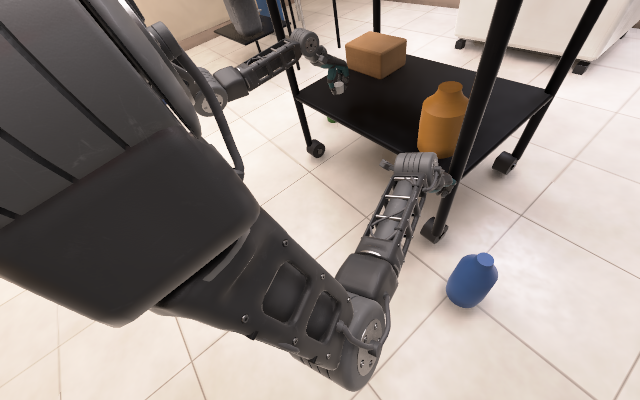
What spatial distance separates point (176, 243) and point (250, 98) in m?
2.118

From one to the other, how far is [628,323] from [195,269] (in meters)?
1.172

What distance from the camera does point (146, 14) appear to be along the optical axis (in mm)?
2718

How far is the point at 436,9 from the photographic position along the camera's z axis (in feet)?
8.084

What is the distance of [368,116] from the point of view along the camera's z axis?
0.957 m

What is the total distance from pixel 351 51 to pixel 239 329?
4.049 ft

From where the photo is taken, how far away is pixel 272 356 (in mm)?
851

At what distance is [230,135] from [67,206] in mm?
88

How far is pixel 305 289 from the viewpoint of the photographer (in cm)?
21.4

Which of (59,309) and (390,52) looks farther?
(59,309)

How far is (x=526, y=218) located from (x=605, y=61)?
4.409 ft

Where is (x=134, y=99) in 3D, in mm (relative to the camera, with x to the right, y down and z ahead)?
(-64, -35, 89)

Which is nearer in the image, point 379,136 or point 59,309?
point 379,136

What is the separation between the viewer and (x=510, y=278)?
2.851 feet

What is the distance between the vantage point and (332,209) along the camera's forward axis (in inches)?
46.75

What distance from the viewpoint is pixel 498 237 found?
965 millimetres

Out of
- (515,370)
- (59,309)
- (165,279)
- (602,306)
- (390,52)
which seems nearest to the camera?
(165,279)

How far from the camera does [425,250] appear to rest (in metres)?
0.984

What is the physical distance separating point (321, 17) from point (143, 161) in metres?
3.503

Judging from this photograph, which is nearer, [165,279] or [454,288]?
[165,279]

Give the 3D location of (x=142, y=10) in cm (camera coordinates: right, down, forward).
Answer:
(-185.0, -197.5, 268.3)

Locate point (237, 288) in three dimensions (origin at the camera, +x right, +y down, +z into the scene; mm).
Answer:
(-49, 53, 154)

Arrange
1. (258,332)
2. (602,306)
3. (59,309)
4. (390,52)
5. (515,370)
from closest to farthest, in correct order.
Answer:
(258,332) → (515,370) → (602,306) → (390,52) → (59,309)
